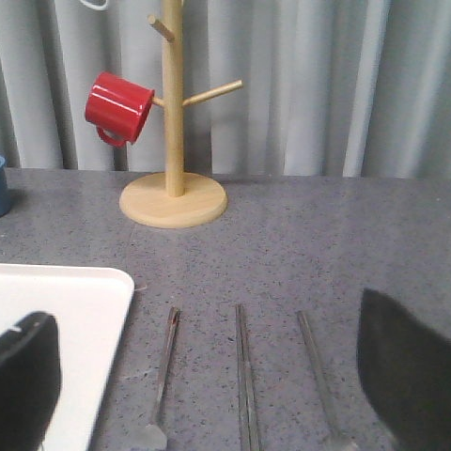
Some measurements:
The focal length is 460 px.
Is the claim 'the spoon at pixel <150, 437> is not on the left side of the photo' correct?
no
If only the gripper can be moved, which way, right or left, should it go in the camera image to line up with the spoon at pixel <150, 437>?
left
